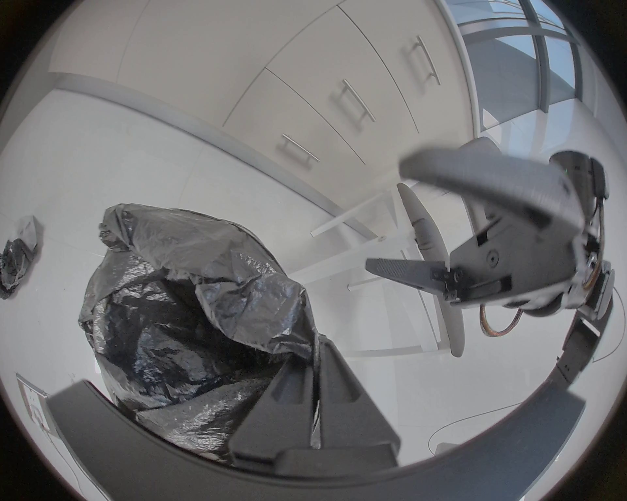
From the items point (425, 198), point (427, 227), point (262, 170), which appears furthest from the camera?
point (425, 198)

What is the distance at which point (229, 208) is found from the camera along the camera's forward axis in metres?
0.471

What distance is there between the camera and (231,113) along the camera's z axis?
1.159 feet

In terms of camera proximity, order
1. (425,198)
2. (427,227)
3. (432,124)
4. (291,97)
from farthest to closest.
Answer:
1. (425,198)
2. (432,124)
3. (291,97)
4. (427,227)

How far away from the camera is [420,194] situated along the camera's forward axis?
0.724 m

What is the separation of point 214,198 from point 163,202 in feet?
0.481

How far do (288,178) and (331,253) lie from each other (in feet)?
1.313

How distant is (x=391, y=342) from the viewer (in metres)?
1.029

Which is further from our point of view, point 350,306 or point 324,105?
point 350,306

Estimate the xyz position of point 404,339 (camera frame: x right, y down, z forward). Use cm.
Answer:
(63.4, 62.1, 101.2)

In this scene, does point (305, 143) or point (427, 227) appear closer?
point (427, 227)

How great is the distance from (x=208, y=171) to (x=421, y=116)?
2.232 ft

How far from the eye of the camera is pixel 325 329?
0.616 metres

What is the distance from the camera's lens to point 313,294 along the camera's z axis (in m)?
0.634

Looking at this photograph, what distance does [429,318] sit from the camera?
0.283 m

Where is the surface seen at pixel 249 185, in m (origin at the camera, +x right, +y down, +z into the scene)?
(-0.228, -0.235, 0.560)

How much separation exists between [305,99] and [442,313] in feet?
1.882

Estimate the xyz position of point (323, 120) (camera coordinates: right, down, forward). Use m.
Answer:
(0.028, -0.374, 0.408)

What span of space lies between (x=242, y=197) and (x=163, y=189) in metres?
0.245

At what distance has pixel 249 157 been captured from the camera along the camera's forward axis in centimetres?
54.6

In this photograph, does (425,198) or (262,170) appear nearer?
(262,170)

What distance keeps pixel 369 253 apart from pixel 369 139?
427 mm

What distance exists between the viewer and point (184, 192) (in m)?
0.369
